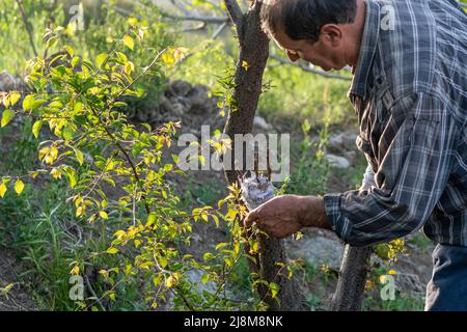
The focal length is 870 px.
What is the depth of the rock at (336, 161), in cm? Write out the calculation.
Opposite edges: (326, 159), (350, 164)
Real size ≈ 16.8 cm
Apparent size = √((350 - 326)² + (164 - 159)²) = 25 px
Depth = focal length · real size / apparent size = 870 · 16.8 / 25 = 584.6 cm
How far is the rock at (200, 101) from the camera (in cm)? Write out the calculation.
Opposite edges: (199, 84), (199, 114)
Real size ≈ 20.4 cm
Apparent size = 114 - 84 = 30 px
Depth = focal length · real size / apparent size = 870 · 20.4 / 30 = 591.6 cm
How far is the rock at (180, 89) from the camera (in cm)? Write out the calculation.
Opposite edges: (164, 92), (193, 90)
Real size ≈ 19.8 cm
Apparent size = √((193 - 164)² + (92 - 90)²) = 29 px
Depth = focal length · real size / apparent size = 870 · 19.8 / 29 = 594.0 cm
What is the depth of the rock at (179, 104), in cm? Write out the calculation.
Opposite edges: (170, 105), (191, 105)
Real size ≈ 13.8 cm
Apparent size = 191 - 170 = 21 px
Depth = focal length · real size / apparent size = 870 · 13.8 / 21 = 571.7 cm
